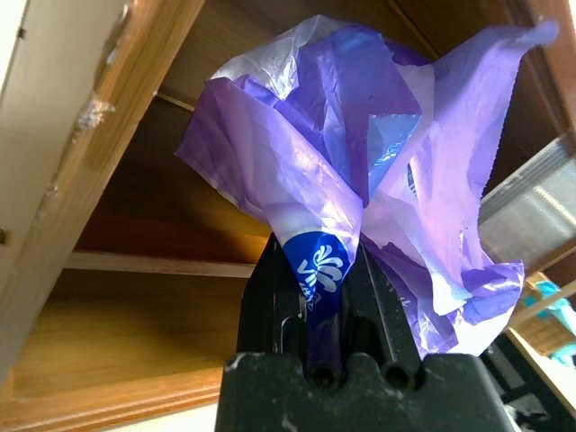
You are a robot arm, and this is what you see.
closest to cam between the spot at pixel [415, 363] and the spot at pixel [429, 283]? Should be the spot at pixel [415, 363].
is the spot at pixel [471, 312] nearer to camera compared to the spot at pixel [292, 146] Nope
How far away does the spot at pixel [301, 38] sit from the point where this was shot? Around 4.2 inches.
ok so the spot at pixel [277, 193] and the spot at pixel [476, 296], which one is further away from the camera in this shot My answer is the spot at pixel [476, 296].
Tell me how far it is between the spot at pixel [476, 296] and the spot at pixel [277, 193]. roughly 3.1 inches
